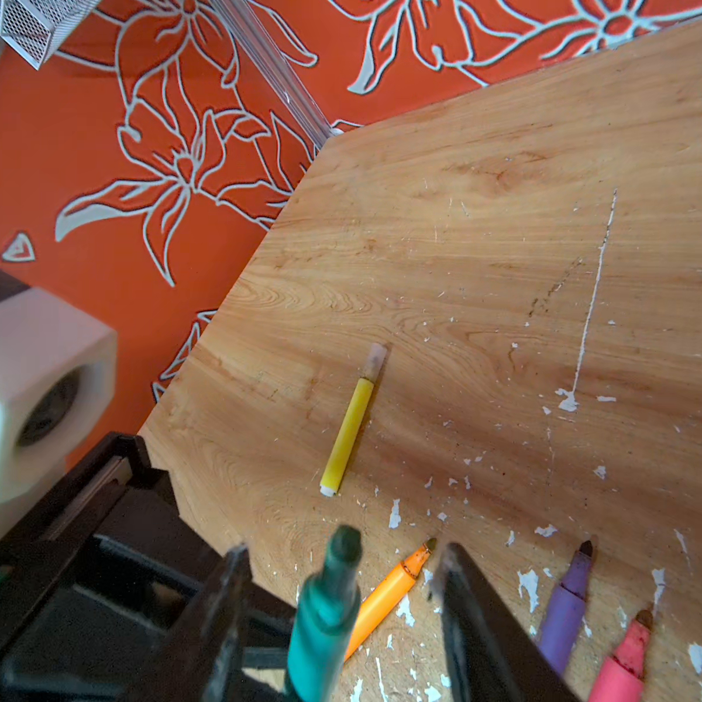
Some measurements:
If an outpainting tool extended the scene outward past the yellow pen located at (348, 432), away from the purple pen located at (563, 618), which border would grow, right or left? left
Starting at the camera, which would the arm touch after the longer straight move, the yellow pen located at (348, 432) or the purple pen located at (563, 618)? the yellow pen
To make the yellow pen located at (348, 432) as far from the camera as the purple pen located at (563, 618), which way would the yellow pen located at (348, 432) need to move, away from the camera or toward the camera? toward the camera
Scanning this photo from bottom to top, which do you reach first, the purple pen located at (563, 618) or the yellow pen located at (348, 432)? the purple pen
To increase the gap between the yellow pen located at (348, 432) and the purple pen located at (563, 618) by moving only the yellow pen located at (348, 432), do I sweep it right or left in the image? left
